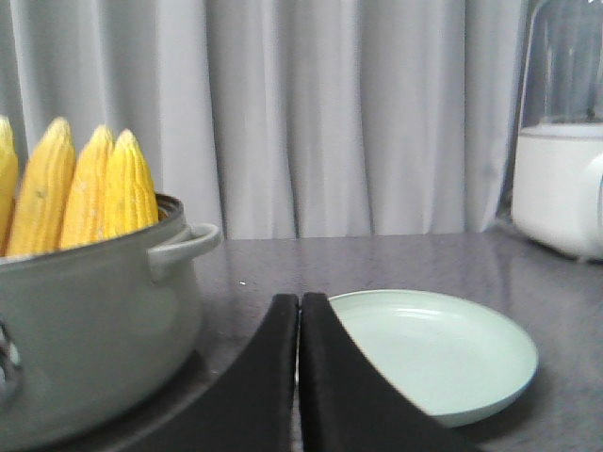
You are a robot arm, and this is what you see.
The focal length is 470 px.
To put the pot @ 101,317 where the cream plate @ 462,360 is, should it go right or left in the photo?

right

From the camera's view, to reach the cream plate @ 462,360, which way must the corn travel horizontally?

right

The pot @ 101,317 stays put; to reach it, must the corn move farther from the camera or closer to it?

closer

Would a 10cm advance of the gripper push its fingertips past the spot where they're even with the cream plate @ 462,360?

Nope.

If someone slid the corn over to the cream plate @ 462,360, would it travel up or down in the frame?

down

Which vertical direction in the frame gets the pot @ 101,317 over to the corn?

up

